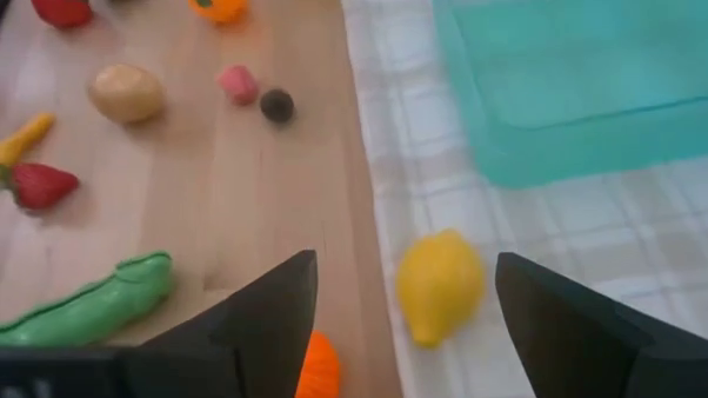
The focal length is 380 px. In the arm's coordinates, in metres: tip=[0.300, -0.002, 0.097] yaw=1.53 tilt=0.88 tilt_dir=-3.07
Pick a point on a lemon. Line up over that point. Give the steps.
Lemon: at (440, 272)
Spot straight below the gripper: (419, 328)
Gap right in the picture ~ 0.012 m
Gap up in the picture ~ 0.024 m
Picture right, in the arm's axes = (cos(yaw), sin(yaw)) = (cos(1.53), sin(1.53)) = (0.041, 0.999)
Picture up, in the arm's axes = (-sin(yaw), cos(yaw)) = (-0.999, 0.041)
Move = gap right * picture right + gap up * picture up = 0.012 * (0.041, 0.999) + 0.024 * (-0.999, 0.041) = (-0.023, 0.013) m
Goal = tip + move = (0.300, -0.002) + (-0.023, 0.013) = (0.277, 0.011) m
Distance to move = sqrt((-0.023)**2 + 0.013**2) = 0.026 m
Lined up before the move (within 0.02 m)? 0.026 >= 0.02, so no
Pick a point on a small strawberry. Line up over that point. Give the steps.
Small strawberry: at (40, 184)
Spot straight below the gripper: (419, 328)
Gap right in the picture ~ -0.251 m
Gap up in the picture ~ 0.103 m
Picture right, in the arm's axes = (cos(yaw), sin(yaw)) = (cos(1.53), sin(1.53)) = (0.041, 0.999)
Picture up, in the arm's axes = (-sin(yaw), cos(yaw)) = (-0.999, 0.041)
Move = gap right * picture right + gap up * picture up = -0.251 * (0.041, 0.999) + 0.103 * (-0.999, 0.041) = (-0.113, -0.247) m
Goal = tip + move = (0.300, -0.002) + (-0.113, -0.247) = (0.187, -0.249) m
Distance to move = sqrt((-0.113)**2 + (-0.247)**2) = 0.272 m
Lined up before the move (within 0.02 m)? 0.272 >= 0.02, so no
